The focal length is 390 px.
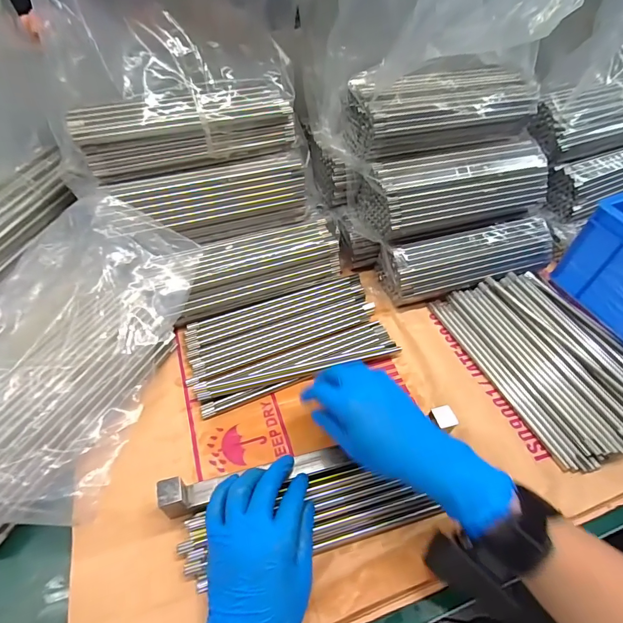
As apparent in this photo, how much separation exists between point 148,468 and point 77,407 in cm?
8.6

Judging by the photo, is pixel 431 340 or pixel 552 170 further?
pixel 552 170

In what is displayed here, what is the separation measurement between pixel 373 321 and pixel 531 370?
192 mm

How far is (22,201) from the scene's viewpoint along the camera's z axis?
1.384ft

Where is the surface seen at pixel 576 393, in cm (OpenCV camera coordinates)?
(29.3, 9.1, 43.4)

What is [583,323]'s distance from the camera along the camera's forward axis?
1.647ft

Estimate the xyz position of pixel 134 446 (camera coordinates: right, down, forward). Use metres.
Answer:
(-0.172, 0.131, 0.381)

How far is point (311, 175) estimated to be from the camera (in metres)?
0.546

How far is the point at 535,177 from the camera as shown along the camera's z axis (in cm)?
50.2

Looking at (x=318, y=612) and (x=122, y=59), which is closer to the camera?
(x=318, y=612)

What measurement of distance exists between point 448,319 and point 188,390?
13.15 inches

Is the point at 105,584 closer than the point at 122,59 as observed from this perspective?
Yes

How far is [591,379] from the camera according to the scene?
439mm

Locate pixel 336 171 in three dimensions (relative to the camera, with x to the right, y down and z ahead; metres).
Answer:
(0.032, -0.179, 0.501)

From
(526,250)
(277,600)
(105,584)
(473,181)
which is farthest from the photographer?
(526,250)

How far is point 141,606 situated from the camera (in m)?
0.300

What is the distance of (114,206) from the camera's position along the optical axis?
384 mm

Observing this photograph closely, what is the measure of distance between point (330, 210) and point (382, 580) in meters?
0.417

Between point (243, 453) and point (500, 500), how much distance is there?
0.229m

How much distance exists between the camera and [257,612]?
0.269 m

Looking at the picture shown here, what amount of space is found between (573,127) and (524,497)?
0.494 metres

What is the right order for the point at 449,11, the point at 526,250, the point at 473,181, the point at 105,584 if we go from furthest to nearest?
the point at 526,250, the point at 473,181, the point at 449,11, the point at 105,584

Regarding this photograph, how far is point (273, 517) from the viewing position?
0.303 metres
